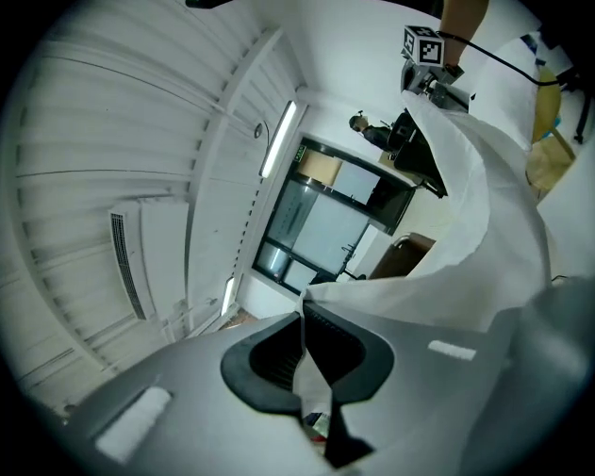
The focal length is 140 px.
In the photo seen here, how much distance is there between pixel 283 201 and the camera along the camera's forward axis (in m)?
3.252

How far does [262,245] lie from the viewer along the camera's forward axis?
12.100 feet

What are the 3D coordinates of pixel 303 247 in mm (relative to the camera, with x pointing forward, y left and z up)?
(3374, -134, -225)

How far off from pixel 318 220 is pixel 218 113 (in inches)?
101.12

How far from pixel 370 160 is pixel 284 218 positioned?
2.226 meters

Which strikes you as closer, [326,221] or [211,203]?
[211,203]

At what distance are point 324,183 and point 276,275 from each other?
2627mm

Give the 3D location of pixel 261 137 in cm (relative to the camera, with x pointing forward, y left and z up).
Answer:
(205.0, 61.0, 169.0)

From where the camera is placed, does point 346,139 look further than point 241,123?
Yes

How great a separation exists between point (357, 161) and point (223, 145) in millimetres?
2458

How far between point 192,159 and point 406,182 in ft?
11.421

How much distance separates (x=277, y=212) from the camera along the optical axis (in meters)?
3.366

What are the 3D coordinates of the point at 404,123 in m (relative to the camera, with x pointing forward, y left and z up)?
(0.684, -0.747, 0.804)

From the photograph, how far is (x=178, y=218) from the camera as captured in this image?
45.76 inches

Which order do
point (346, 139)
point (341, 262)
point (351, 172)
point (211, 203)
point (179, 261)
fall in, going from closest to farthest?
point (179, 261) < point (211, 203) < point (346, 139) < point (351, 172) < point (341, 262)

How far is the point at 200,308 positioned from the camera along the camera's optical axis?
257.1 centimetres

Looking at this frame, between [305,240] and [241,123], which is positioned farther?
[305,240]

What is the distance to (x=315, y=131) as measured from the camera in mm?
2376

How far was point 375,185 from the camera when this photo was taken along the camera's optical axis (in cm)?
258.1

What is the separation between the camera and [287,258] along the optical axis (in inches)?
139.72

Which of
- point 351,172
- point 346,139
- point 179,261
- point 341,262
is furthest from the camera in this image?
point 341,262

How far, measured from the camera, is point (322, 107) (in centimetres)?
218.1

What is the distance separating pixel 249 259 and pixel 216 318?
1.758 metres
